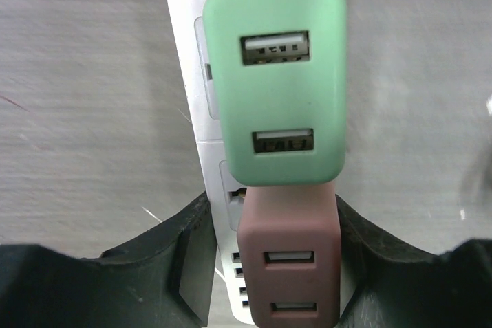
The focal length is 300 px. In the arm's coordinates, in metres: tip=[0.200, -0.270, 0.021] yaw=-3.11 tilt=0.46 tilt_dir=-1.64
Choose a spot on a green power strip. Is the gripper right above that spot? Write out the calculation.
Green power strip: pixel (275, 38)
Spot straight below the gripper: (269, 200)
Error right in the image ≈ -0.001 m
Error up in the image ≈ 0.076 m
Image right, in the arm's axes = (cos(yaw), sin(yaw)) = (cos(-3.11), sin(-3.11)) = (-1.000, -0.032)
Image up, in the arm's axes = (-sin(yaw), cos(yaw)) = (0.032, -1.000)
Move = error right × image right + error up × image up = -0.001 × (-1.000, -0.032) + 0.076 × (0.032, -1.000) = (0.003, -0.076) m
Target = tip + move = (0.200, -0.270) + (0.003, -0.076) = (0.203, -0.346) m
Length of the move = √(0.003² + (-0.076)²) = 0.076 m
Lined up (within 0.02 m)? 0.076 ≥ 0.02, so no
